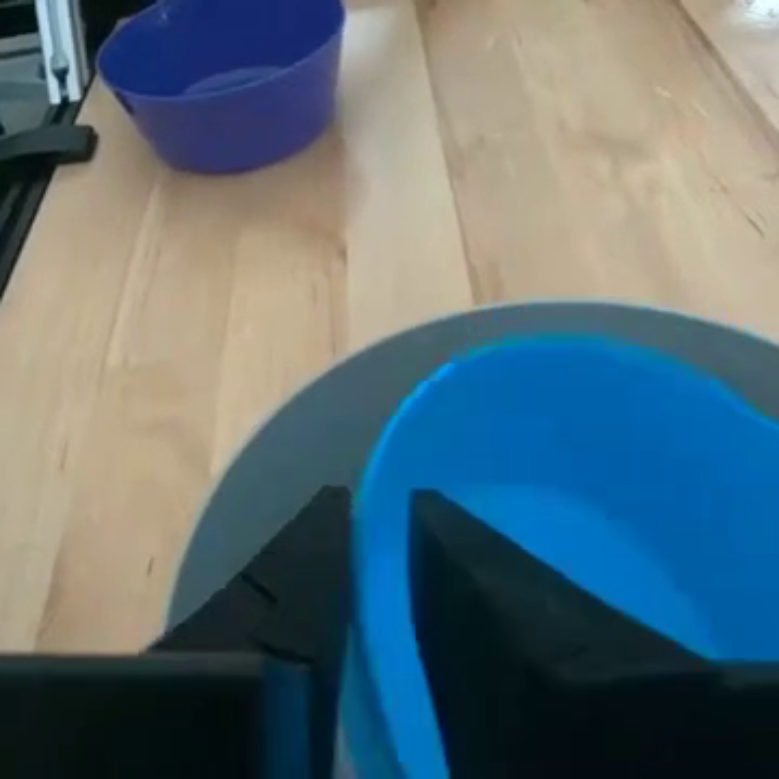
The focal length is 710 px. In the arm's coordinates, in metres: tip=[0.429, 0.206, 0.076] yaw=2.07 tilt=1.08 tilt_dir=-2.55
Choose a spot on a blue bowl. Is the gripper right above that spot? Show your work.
Blue bowl: pixel (215, 65)
Going straight down, the gripper lands at: (425, 696)
Gap right in the image ~ -0.083 m
Gap up in the image ~ 0.328 m
Image right, in the arm's axes = (cos(yaw), sin(yaw)) = (cos(2.07), sin(2.07)) = (-0.479, 0.878)
Image up, in the arm's axes = (-sin(yaw), cos(yaw)) = (-0.878, -0.479)
Move = gap right * image right + gap up * image up = -0.083 * (-0.479, 0.878) + 0.328 * (-0.878, -0.479) = (-0.248, -0.230) m
New position = tip + move = (0.429, 0.206) + (-0.248, -0.230) = (0.181, -0.024) m
Length of the move = sqrt((-0.248)**2 + (-0.230)**2) = 0.338 m
Lined up (within 0.02 m)? 0.338 >= 0.02, so no
